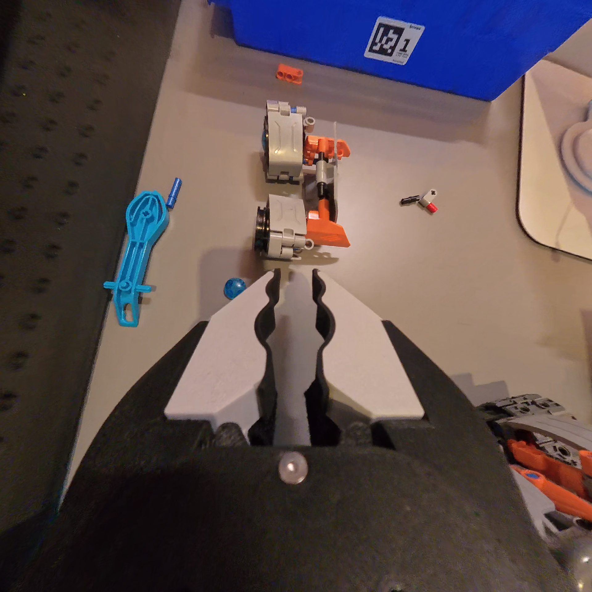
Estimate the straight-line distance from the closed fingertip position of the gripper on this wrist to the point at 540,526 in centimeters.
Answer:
14.4

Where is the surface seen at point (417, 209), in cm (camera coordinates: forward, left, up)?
(22.5, -11.0, 7.9)

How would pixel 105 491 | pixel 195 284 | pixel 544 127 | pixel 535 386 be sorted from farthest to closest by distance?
pixel 544 127 → pixel 535 386 → pixel 195 284 → pixel 105 491

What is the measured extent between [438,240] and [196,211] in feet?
0.683

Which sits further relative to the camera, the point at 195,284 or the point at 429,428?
the point at 195,284

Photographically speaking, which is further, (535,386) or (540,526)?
(535,386)

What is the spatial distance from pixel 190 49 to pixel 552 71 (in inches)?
15.29

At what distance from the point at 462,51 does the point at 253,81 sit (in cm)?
18.4

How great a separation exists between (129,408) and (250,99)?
254 mm

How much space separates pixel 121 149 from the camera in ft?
0.575

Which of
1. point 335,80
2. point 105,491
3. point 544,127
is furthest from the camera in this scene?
point 544,127

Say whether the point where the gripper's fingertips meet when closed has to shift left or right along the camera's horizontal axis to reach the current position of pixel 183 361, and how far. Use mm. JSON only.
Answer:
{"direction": "left", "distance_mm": 35}

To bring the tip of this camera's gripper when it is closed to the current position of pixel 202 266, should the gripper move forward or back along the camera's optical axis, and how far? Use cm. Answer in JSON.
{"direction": "forward", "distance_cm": 3.4}

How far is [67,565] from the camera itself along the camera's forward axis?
0.038 m

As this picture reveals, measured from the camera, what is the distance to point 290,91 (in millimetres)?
226

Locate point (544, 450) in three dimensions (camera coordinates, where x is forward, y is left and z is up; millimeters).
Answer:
(149, -150, -93)

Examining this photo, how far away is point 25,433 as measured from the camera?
0.446 feet

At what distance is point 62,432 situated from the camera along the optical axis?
145mm

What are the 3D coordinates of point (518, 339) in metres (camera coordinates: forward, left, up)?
(0.217, -0.195, -0.038)

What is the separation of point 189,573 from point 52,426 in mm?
165

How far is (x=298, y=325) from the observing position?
0.190m

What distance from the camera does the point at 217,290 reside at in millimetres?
185

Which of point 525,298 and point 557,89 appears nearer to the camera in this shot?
point 525,298

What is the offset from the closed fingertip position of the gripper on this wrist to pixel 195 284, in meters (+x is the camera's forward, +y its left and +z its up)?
(0.031, 0.075, -0.006)

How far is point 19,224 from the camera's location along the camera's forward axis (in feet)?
0.501

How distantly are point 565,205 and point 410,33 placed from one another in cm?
22.0

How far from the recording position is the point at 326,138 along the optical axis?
0.590 feet
